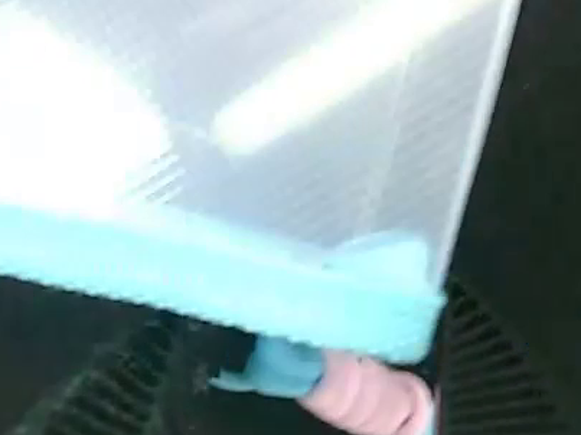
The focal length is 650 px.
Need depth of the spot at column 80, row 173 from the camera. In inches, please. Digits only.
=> 5.3
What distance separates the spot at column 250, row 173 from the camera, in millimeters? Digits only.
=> 144
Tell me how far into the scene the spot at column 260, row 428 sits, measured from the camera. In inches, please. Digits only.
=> 6.0
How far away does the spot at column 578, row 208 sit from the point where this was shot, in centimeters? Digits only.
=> 16.4
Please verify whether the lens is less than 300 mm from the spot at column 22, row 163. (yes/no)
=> yes
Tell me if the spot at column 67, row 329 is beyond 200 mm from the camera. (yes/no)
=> no
